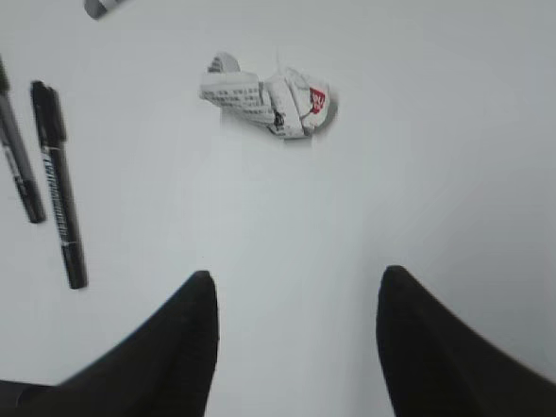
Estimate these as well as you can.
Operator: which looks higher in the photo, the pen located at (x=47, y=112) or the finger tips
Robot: the pen located at (x=47, y=112)
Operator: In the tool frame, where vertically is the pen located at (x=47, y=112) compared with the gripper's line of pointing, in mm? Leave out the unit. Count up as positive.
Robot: 7
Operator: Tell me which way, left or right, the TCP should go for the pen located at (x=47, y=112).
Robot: left
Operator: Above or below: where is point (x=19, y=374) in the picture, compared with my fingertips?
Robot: below
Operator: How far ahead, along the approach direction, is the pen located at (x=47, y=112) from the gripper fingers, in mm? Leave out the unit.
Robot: 197
